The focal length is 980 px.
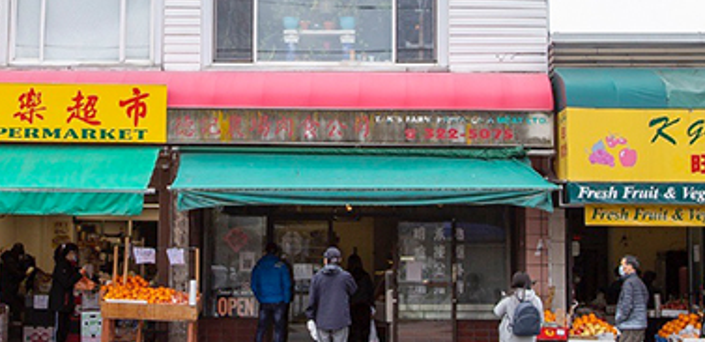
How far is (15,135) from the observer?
1319 cm

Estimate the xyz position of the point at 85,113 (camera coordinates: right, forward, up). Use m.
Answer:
(-3.66, 13.27, 0.80)

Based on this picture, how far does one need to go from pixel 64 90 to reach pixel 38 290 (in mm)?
4491

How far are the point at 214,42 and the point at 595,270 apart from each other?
26.1 ft

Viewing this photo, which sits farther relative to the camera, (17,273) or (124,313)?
(17,273)

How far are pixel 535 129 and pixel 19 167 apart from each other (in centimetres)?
698

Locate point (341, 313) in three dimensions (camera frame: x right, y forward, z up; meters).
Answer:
(-0.14, 11.76, -1.70)

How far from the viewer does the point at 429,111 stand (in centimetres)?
1361

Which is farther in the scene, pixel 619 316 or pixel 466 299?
pixel 466 299

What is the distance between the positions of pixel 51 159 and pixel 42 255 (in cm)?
560

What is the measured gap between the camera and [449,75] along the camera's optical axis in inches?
551

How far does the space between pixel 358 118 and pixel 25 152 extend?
15.1ft

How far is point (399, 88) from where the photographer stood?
537 inches

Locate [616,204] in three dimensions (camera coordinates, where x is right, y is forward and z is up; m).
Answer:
(3.40, 13.02, -0.44)

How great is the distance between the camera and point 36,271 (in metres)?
16.6

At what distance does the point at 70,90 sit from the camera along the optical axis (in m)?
13.3

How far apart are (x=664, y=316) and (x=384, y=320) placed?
419 centimetres

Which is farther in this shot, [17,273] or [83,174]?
[17,273]

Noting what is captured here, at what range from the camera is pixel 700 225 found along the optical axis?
1301 centimetres

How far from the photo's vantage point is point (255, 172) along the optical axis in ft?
42.1

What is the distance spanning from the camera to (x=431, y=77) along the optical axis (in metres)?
14.0
